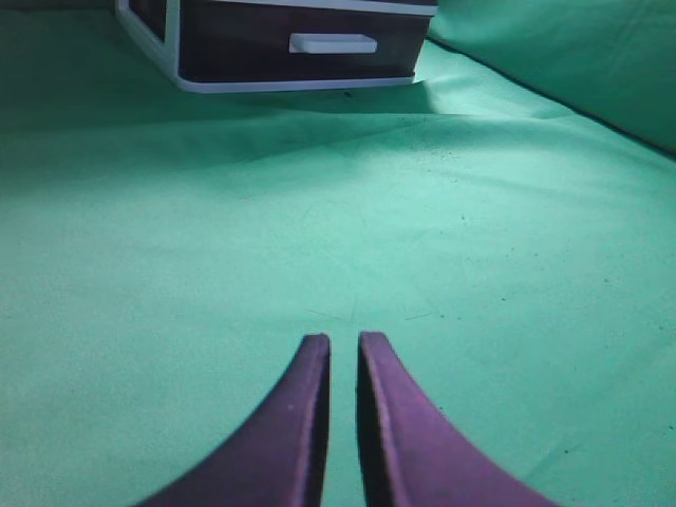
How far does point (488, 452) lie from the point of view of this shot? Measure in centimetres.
roughly 27.8 centimetres
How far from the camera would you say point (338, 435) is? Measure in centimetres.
roughly 26.5 centimetres
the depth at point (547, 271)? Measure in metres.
roughly 0.427 metres
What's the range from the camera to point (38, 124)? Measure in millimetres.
roughly 422 millimetres
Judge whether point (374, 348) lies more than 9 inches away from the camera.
nope
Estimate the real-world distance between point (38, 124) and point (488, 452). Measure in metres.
roughly 0.407 metres
